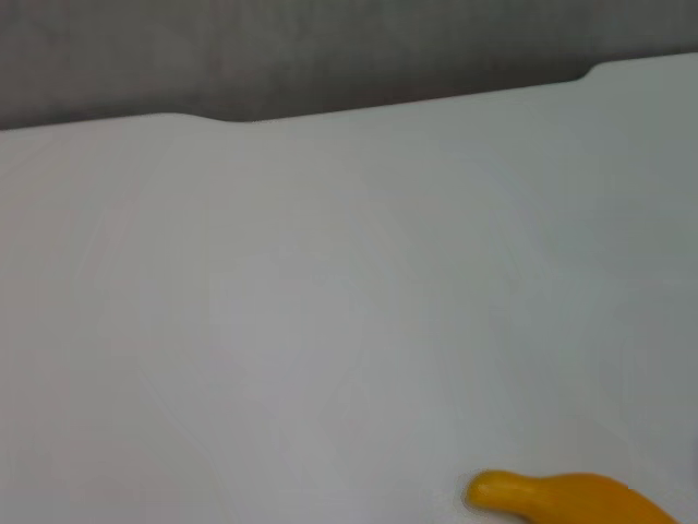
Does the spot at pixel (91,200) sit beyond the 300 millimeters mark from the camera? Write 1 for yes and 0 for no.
1
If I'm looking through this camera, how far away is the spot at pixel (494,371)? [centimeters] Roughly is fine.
Approximately 32 centimeters.
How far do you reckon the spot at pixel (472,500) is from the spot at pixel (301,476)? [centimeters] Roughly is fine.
Approximately 7 centimeters.
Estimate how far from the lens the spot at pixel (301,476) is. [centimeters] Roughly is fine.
Approximately 28 centimeters.
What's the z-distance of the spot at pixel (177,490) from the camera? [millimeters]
Approximately 275 millimeters.
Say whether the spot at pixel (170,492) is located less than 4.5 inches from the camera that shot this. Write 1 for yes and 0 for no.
0
